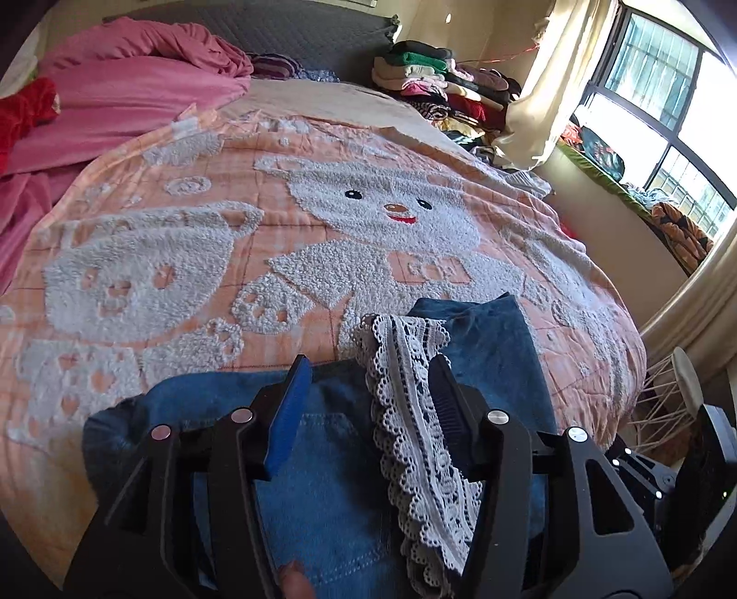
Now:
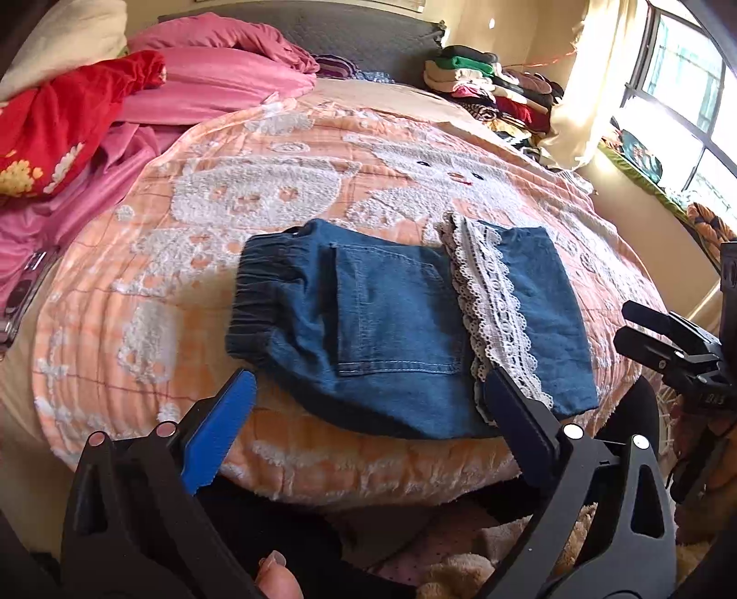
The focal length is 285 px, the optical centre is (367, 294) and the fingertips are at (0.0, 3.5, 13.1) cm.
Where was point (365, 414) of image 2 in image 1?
out of view
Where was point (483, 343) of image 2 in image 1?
[416, 523]
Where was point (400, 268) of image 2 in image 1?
[290, 438]
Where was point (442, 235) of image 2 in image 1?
[361, 351]
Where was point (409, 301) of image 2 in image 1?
[306, 490]
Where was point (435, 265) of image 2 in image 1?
[347, 413]
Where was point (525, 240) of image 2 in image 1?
[486, 324]
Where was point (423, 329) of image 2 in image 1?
[328, 524]
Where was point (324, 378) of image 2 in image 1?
out of view
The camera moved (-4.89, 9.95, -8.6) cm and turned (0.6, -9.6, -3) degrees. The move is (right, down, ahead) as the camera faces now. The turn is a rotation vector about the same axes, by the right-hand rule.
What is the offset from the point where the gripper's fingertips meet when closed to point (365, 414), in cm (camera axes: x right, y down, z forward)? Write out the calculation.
Match in image 1: out of view, so can't triangulate
Depth: about 15.3 cm
Right of the camera: about -0.1 cm
Down from the camera: about 6.9 cm
From the fingertips = (right, down, depth) - fingertips = (-0.1, 6.9, 15.3) - (0.0, 3.5, 13.1) = (-0.1, 3.4, 2.2) cm
Between the fingers? no
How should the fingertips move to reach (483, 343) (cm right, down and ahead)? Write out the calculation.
Match in image 1: (416, 523)
Lens distortion: too large to triangulate
Depth: about 20.3 cm
Right of the camera: about 8.9 cm
Down from the camera: about 3.7 cm
From the fingertips = (right, down, depth) - fingertips = (8.9, 3.7, 20.3) - (0.0, 3.5, 13.1) = (8.9, 0.2, 7.2) cm
Between the fingers? no
